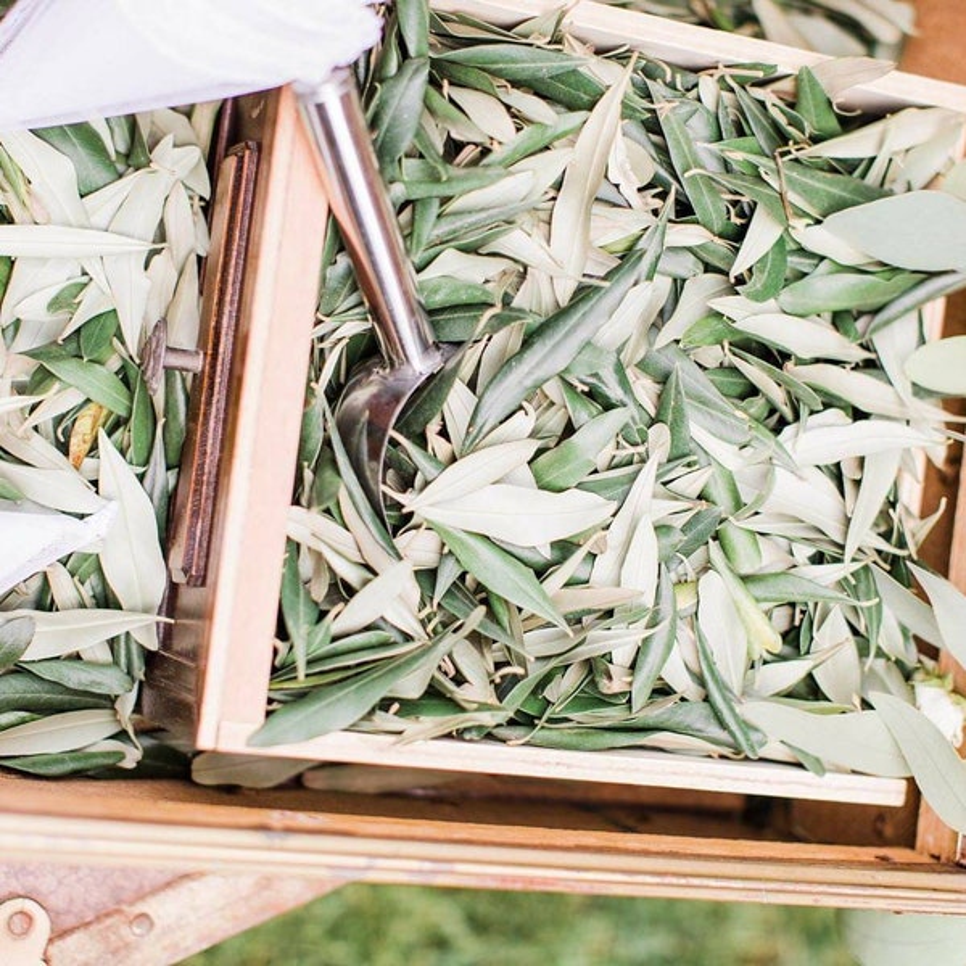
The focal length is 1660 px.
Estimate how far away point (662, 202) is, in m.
0.573
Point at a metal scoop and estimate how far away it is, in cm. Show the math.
Pixel: (374, 280)
Opposite edges: (342, 71), (380, 512)
Apparent size = √((380 − 342)² + (512 − 71)²) = 443 px
True size ≈ 13.5 cm
Distance from the camera = focal length × true size / apparent size = 1660 × 13.5 / 443 = 50.6 cm
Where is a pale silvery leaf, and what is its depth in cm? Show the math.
Pixel: (583, 187)
Opposite edges: (557, 298), (625, 73)
Apparent size = √((625 − 557)² + (298 − 73)²) = 235 px
True size ≈ 7.8 cm
Distance from the camera = focal length × true size / apparent size = 1660 × 7.8 / 235 = 55.1 cm
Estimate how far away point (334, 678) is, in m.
0.535
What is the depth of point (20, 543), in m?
0.532
